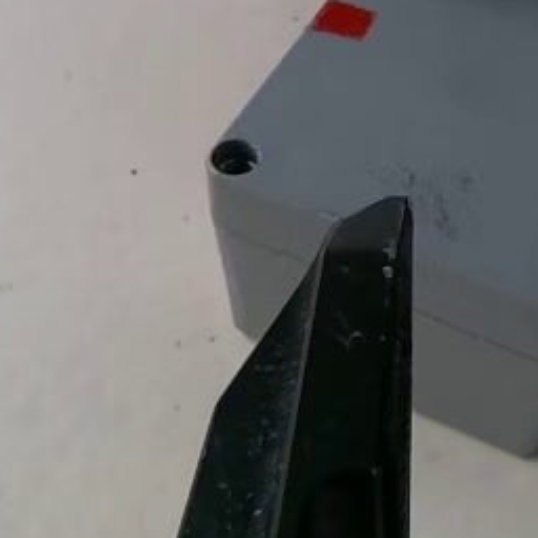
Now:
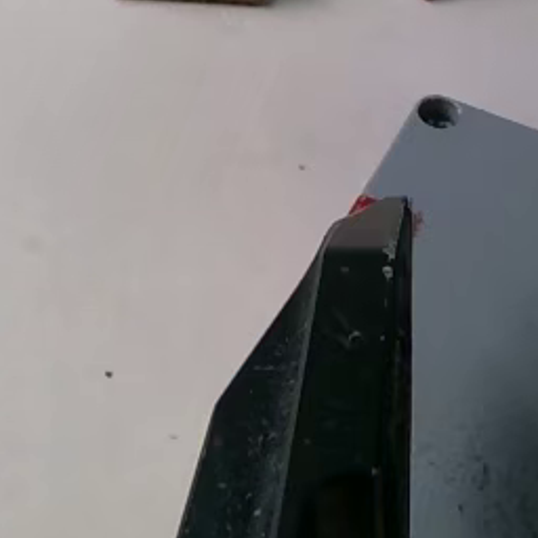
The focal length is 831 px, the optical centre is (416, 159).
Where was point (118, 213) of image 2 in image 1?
[140, 55]
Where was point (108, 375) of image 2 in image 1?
[135, 175]
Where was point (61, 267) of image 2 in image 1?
[94, 97]
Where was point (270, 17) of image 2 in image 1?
out of view
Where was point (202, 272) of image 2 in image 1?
[210, 100]
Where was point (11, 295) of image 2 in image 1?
[54, 117]
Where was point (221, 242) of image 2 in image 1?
[226, 78]
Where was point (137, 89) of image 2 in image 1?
out of view
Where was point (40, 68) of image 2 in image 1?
out of view
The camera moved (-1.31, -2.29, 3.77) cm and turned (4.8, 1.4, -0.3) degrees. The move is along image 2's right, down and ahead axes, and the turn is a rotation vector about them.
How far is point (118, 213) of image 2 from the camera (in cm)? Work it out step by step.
In image 1: (140, 55)
Lens distortion: small
Without the rotation = (140, 55) rotated by (-4.8, -1.4, 0.3) degrees = (120, 123)
Parallax in y = 123 − 213 = -90 px
Pixels from centre = 123 − 159 = -36 px
Depth = (focal length × move down − pixels from centre × move ahead) ÷ parallax = (831 × (-2.29) − (-36) × 3.77) ÷ (-90) = (-1902.99 − (-135.72)) ÷ (-90) = -1767.27 ÷ (-90) = 19.6 cm
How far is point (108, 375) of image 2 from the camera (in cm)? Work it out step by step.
In image 1: (135, 175)
Lens distortion: small
Without the rotation = (135, 175) rotated by (-4.8, -1.4, 0.3) degrees = (110, 244)
Parallax in y = 244 − 375 = -131 px
Pixels from centre = 244 − 159 = 85 px
Depth = (focal length × move down − pixels from centre × move ahead) ÷ parallax = (831 × (-2.29) − 85 × 3.77) ÷ (-131) = (-1902.99 − 320.45) ÷ (-131) = -2223.44 ÷ (-131) = 17.0 cm
